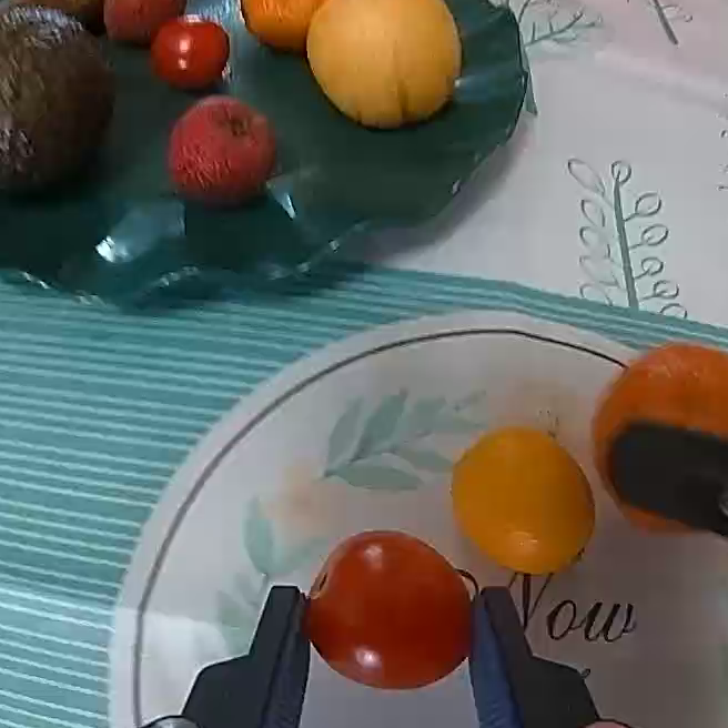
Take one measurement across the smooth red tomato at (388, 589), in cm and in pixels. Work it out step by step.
Physical span ≈ 2.8 cm
Edge pixels: (388, 532), (388, 688)
Span in pixels = 688 - 532 = 156 px
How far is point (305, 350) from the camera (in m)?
0.189
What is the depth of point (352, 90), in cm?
19.7
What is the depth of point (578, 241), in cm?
21.6
